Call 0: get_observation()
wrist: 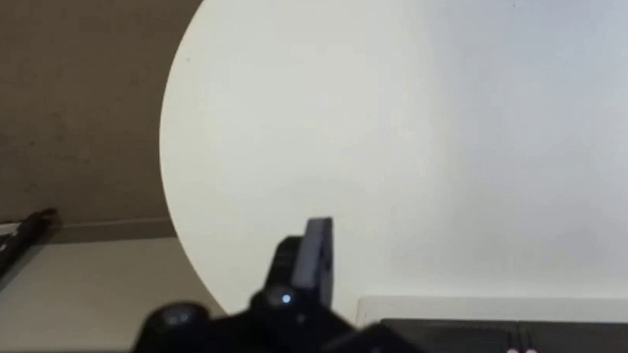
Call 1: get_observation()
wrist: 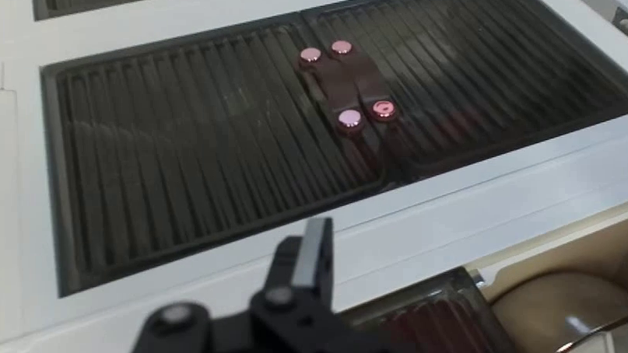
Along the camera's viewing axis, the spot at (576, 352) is 37.5 cm out.
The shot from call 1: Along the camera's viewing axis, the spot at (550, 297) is 40.8 cm out.
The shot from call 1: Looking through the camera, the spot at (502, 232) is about 31.3 cm away.
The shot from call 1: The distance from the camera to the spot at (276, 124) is 39.2 cm.
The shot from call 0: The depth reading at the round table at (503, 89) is 68.3 cm.
